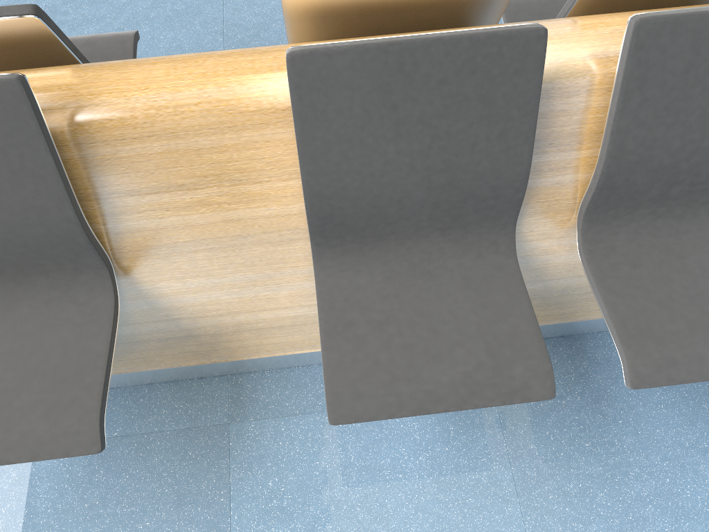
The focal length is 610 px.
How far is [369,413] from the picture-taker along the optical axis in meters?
1.30

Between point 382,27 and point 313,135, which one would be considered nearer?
point 313,135

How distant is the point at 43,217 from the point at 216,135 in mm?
398

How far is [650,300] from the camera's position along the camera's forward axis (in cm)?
141

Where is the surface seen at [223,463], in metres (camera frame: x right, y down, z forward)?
(-0.35, 0.52, 1.64)

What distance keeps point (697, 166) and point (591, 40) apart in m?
0.38

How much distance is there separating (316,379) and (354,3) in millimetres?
992

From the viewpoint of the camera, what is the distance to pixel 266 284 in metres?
1.55

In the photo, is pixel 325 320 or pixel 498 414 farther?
pixel 498 414

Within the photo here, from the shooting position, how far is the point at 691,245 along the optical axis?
149 centimetres

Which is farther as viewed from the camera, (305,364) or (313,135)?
(305,364)

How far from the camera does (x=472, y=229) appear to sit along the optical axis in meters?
1.46

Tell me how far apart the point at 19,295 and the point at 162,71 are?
64cm

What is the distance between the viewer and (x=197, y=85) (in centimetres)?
124

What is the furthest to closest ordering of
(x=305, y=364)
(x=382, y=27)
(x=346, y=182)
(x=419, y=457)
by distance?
(x=305, y=364) → (x=419, y=457) → (x=382, y=27) → (x=346, y=182)

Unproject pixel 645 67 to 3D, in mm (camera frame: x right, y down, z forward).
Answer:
(569, -388, 1200)

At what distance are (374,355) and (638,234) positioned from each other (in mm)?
717

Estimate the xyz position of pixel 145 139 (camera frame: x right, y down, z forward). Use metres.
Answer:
(-0.43, -0.26, 1.26)

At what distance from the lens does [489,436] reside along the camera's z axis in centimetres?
166

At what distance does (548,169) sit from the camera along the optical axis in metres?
1.41

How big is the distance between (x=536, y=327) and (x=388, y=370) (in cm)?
35

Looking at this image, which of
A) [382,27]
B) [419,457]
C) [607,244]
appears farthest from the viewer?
[419,457]

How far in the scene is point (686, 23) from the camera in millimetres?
1155
